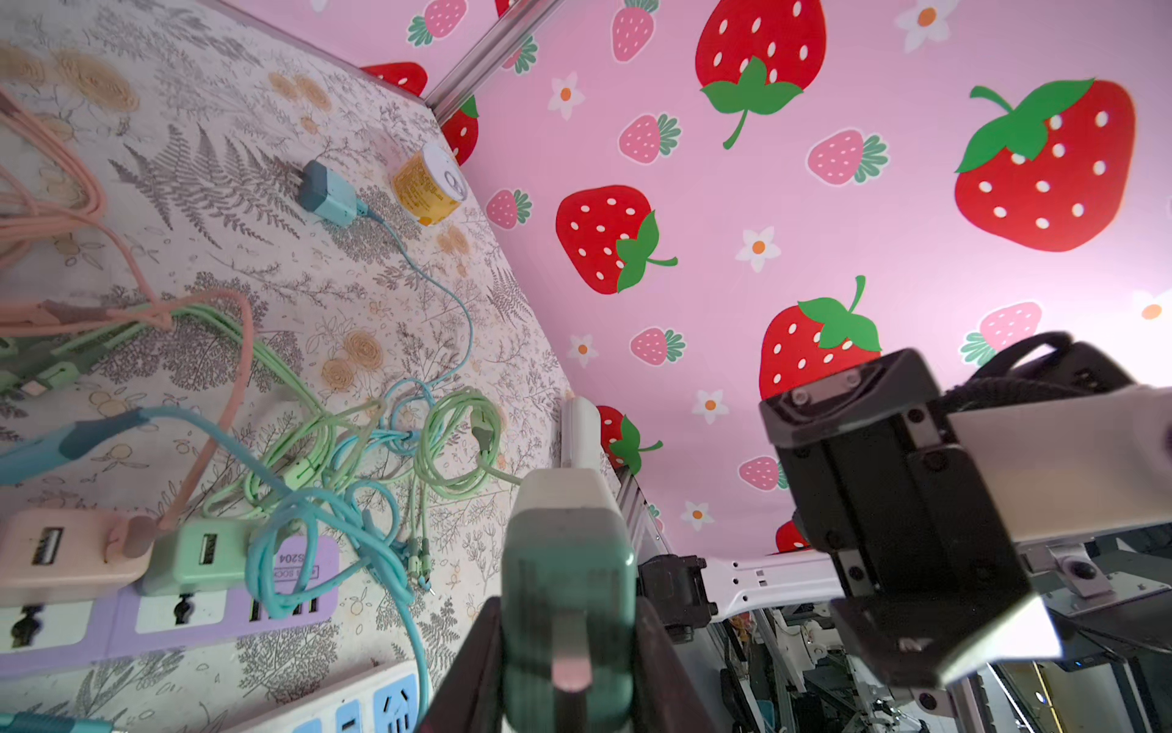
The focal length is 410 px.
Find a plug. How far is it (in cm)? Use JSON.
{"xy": [327, 196], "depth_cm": 39.1}
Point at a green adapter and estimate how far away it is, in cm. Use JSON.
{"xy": [201, 556], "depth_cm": 18.5}
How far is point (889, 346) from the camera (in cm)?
62.4
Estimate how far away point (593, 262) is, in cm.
74.3
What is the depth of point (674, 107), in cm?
63.0
